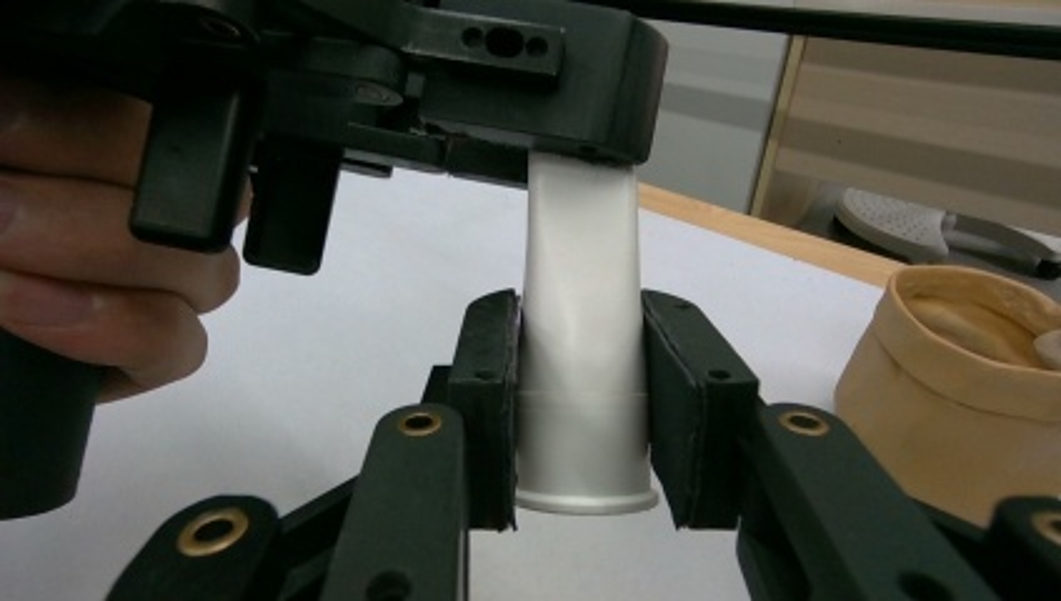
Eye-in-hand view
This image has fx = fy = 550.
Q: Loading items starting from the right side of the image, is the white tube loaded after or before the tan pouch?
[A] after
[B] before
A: [A] after
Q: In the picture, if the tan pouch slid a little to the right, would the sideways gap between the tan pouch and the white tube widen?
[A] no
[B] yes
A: [B] yes
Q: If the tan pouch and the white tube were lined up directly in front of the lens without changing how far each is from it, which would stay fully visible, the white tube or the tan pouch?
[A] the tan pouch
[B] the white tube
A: [B] the white tube
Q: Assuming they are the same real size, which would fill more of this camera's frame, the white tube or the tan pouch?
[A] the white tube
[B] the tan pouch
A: [A] the white tube
